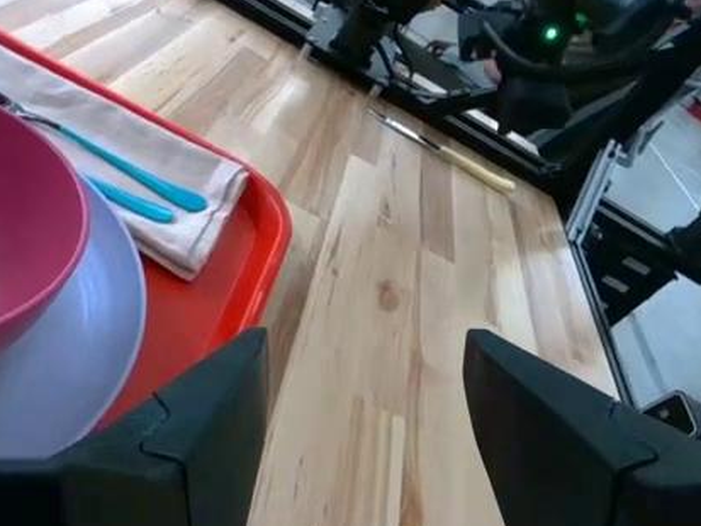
Query: Does the surface at x=464, y=26 appear closer to the camera than the surface at x=689, y=313 in this picture?
Result: yes
Query: Given the surface at x=223, y=114 and the surface at x=335, y=73, return the one farther from the camera.
Result: the surface at x=335, y=73
Query: Along the viewing direction, how far away is the surface at x=406, y=240? Roughly is fine.
Result: 52 cm
Query: How far would I have to move to get from the surface at x=689, y=313 to the surface at x=335, y=73 in a straight line? Roughly is fine.
Result: 284 cm
Query: How far do you reckon the surface at x=223, y=114 is from the surface at x=406, y=240? Roughly is fine.
Result: 21 cm
Query: Tell me if the surface at x=521, y=290 is beyond 30 cm from the camera.
Result: yes
Query: How far does the camera sit from the surface at x=372, y=494? Roughly is fine.
Result: 31 cm
